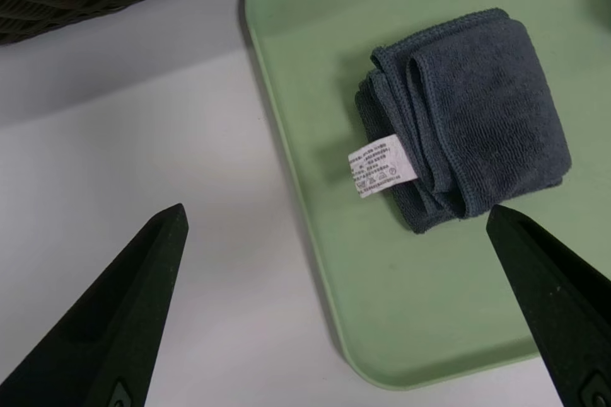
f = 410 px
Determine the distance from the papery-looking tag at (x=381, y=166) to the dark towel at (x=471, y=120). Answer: 5.0 centimeters.
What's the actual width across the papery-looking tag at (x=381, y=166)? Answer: 3.0 centimeters.
